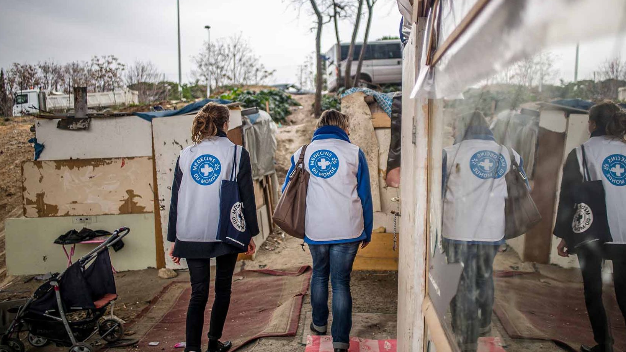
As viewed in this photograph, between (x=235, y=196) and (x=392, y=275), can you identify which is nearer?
(x=235, y=196)

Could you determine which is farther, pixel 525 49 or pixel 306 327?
pixel 306 327

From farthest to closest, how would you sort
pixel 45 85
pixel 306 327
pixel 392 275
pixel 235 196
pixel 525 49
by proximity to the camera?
pixel 45 85 → pixel 392 275 → pixel 306 327 → pixel 235 196 → pixel 525 49

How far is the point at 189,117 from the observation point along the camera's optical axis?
628 centimetres

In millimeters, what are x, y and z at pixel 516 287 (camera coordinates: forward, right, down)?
(1093, 508, 277)

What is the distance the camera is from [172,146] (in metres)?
6.39

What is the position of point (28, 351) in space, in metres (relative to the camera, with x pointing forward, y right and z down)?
(4.61, -2.80, 1.73)

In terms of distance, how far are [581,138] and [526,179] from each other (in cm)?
30

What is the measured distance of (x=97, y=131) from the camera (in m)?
6.64

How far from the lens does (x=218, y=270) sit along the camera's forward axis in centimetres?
338

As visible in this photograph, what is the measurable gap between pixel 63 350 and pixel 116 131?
3145 mm

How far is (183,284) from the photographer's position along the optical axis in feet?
20.2

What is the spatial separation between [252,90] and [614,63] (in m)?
18.9

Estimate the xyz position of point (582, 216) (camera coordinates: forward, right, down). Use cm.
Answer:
(77, 48, 7)

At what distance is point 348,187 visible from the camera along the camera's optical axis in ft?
10.5

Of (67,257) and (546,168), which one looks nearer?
(546,168)

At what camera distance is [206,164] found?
321cm

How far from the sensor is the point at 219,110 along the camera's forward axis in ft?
11.0

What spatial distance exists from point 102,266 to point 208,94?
17.1 meters

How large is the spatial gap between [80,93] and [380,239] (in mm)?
4760

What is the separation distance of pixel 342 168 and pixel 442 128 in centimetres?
150

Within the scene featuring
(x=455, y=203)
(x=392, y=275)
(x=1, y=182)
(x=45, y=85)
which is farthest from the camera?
(x=45, y=85)

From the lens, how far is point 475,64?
108cm
